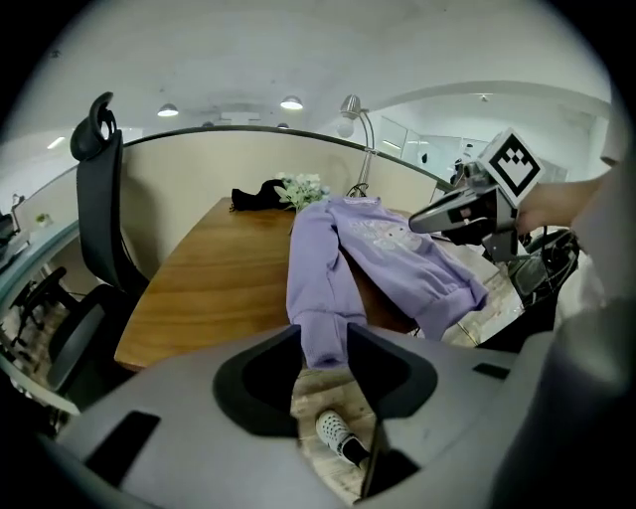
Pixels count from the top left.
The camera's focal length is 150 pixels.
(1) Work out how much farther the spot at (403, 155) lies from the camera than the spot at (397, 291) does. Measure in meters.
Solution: 2.964 m
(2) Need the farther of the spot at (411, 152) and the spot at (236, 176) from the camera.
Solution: The spot at (411, 152)
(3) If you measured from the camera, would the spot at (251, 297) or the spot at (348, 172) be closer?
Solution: The spot at (251, 297)
